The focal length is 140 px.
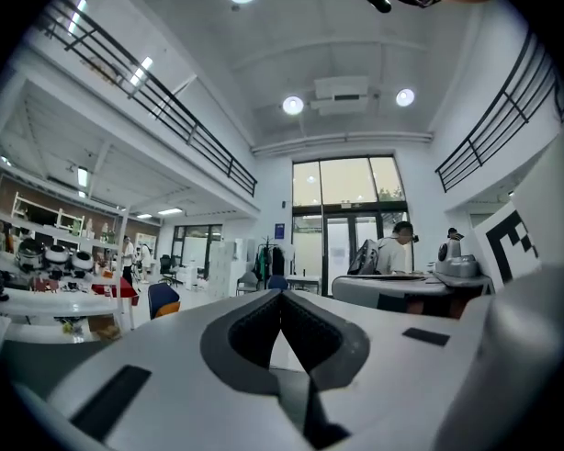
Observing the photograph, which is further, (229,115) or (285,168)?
(285,168)

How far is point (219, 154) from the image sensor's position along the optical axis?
9.476ft

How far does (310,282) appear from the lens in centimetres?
280.6

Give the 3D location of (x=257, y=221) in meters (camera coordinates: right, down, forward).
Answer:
(-0.766, -0.115, 4.307)

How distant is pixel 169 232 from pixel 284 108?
6.837 m

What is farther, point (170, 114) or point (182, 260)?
point (182, 260)

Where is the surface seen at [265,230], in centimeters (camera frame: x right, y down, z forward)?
(-51.5, 14.1, 417.0)

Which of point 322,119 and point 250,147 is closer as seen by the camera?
point 322,119

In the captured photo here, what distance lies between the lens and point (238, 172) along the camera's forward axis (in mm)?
3668

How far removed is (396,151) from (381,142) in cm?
58.1

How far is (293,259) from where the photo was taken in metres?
3.820

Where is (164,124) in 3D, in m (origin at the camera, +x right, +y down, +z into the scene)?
(-1.901, -1.642, 1.514)

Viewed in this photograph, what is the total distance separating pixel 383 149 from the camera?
3557 mm

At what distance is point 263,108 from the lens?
3.694 m

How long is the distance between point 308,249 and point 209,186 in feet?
9.974

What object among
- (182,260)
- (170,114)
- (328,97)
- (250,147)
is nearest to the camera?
(170,114)

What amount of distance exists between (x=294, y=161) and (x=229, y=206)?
9.596ft

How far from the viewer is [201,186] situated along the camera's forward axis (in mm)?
2222

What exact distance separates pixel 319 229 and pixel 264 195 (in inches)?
81.46

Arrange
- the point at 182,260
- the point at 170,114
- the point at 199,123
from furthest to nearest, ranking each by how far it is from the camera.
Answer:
the point at 182,260
the point at 199,123
the point at 170,114

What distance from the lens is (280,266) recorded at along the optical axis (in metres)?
3.527

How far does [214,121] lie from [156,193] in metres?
2.434

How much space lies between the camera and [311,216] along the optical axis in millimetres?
4165
